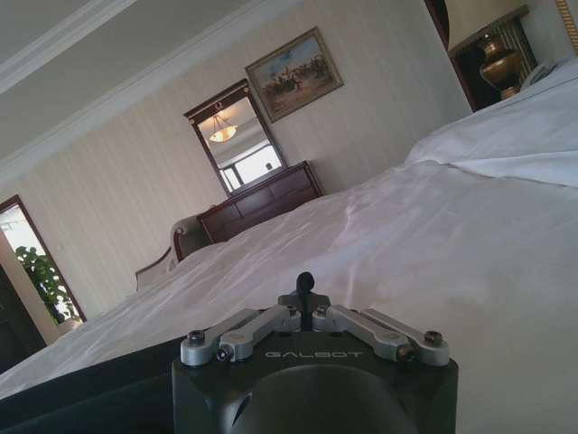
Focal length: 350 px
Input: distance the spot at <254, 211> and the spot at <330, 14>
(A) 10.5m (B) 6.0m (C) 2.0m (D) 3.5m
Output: C
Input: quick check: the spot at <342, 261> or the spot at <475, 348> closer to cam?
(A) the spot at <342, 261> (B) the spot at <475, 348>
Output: B
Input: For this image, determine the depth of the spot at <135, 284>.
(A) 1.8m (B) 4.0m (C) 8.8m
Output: B
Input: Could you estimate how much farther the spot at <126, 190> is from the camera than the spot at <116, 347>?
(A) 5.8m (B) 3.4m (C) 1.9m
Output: B
